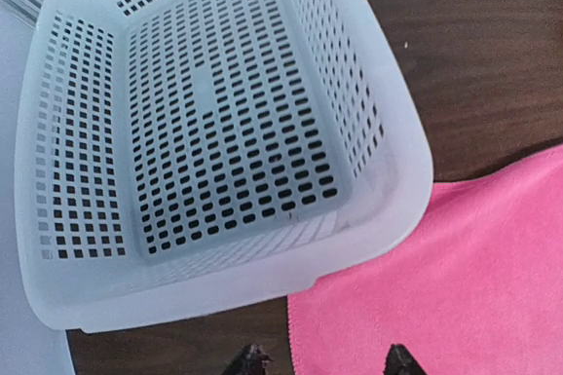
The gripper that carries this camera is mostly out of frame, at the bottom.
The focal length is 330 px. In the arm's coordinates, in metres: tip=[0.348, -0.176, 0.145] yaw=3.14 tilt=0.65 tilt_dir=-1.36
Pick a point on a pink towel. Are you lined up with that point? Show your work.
Pink towel: pixel (501, 293)
Where the gripper would land, going straight down: (354, 304)
Offset right in the image ≈ 0.109 m
Offset up in the image ≈ 0.002 m
Image right, in the arm's axes = (cos(yaw), sin(yaw)) = (cos(3.14), sin(3.14)) = (-1.000, 0.002)
Image up, in the arm's axes = (-sin(yaw), cos(yaw)) = (-0.002, -1.000)
Move = offset right × image right + offset up × image up = 0.109 × (-1.000, 0.002) + 0.002 × (-0.002, -1.000) = (-0.109, -0.002) m
New position = tip + move = (0.348, -0.176) + (-0.109, -0.002) = (0.239, -0.178) m
Distance to move = √((-0.109)² + (-0.002)²) = 0.109 m
Lined up (within 0.02 m)? 0.109 ≥ 0.02, so no
